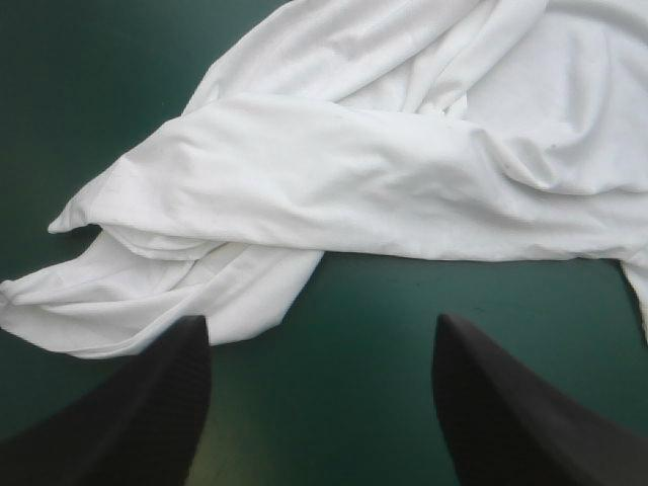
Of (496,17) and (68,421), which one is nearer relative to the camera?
(68,421)

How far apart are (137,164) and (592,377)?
33.6 centimetres

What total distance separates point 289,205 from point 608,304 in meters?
0.219

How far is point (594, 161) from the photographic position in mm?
342

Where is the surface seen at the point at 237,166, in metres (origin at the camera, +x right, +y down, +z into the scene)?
(-0.057, -0.036, 0.343)

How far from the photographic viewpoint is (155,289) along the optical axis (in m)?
0.348

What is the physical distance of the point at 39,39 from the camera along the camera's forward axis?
39.8 cm

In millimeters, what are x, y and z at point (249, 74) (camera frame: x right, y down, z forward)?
(-53, -108, 377)

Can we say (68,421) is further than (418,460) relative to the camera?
No

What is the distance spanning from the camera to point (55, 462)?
0.062m

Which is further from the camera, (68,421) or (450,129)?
(450,129)

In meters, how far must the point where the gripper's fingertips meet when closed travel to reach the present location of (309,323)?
0.229

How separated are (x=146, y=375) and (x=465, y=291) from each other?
283mm

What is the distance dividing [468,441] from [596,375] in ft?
0.910

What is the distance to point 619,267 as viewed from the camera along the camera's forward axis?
335mm

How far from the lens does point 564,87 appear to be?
354 mm

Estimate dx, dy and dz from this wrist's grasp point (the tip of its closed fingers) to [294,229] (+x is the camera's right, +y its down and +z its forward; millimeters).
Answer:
(-19, -24, 214)

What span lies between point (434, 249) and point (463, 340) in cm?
24.6

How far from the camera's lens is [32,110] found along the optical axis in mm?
389

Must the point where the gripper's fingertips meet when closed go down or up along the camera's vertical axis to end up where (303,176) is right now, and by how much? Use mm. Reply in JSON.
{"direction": "up", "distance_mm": 60}

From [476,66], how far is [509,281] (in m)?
0.154

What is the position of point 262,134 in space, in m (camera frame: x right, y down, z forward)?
(-0.041, -0.060, 0.357)

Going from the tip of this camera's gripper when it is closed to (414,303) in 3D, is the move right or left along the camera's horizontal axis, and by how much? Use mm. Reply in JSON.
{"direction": "right", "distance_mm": 63}

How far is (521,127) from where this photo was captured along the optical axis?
1.157 ft

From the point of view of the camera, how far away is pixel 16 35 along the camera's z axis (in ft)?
1.315
